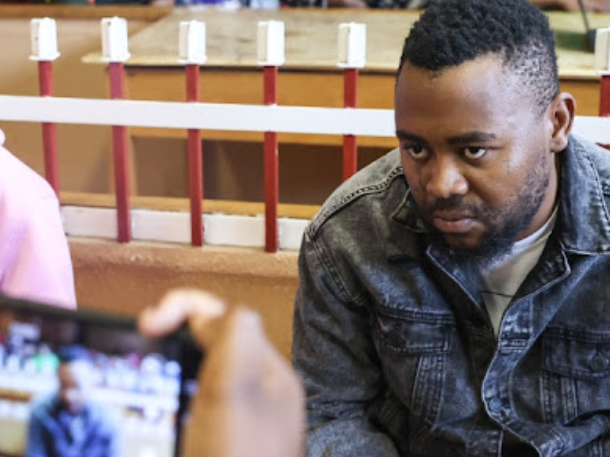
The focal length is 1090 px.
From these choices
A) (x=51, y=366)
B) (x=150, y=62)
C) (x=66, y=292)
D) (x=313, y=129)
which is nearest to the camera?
(x=51, y=366)

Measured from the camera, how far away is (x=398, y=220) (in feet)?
5.37

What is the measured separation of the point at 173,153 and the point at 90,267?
119 cm

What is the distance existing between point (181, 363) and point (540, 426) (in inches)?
36.5

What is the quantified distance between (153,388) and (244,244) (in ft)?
5.29

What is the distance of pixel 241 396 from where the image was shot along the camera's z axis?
0.70 metres

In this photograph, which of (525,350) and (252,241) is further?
(252,241)

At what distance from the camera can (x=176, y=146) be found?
367 centimetres

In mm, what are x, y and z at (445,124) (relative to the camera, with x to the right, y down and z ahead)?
(187, -139, 1469)

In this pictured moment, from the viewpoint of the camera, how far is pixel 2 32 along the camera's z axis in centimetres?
376

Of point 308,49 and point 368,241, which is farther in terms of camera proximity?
point 308,49

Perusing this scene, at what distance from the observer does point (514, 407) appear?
1682mm

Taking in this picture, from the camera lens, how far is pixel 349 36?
2345 mm

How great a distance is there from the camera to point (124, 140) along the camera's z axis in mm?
2465

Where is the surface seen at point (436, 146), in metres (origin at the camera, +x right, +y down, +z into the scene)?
(0.18, -0.11, 1.49)

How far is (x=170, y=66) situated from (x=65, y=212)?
82cm

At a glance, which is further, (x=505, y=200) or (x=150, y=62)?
(x=150, y=62)

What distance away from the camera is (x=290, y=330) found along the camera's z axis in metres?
2.45

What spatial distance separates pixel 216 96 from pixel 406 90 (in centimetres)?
186

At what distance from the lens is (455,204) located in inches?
58.4

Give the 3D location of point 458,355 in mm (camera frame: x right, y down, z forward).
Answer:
(226, 188, 1657)

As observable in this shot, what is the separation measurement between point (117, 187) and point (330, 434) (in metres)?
1.01

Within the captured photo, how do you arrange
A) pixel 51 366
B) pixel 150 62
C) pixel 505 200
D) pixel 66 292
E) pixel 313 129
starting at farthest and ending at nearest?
pixel 150 62, pixel 313 129, pixel 66 292, pixel 505 200, pixel 51 366
